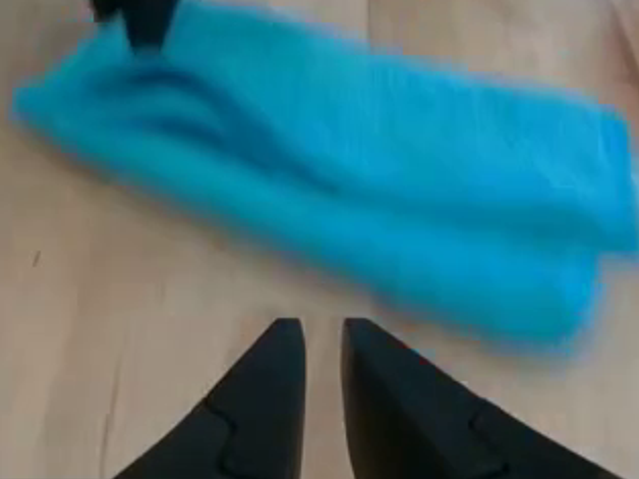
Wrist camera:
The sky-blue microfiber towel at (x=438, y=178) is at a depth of 22.0 centimeters.
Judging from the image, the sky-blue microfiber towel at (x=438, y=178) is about 20.6 centimeters long.
